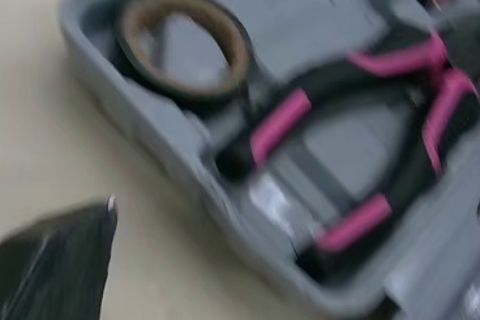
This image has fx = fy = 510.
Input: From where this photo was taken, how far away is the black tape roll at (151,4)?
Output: Looks like 163 millimeters.
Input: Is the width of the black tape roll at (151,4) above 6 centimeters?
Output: No
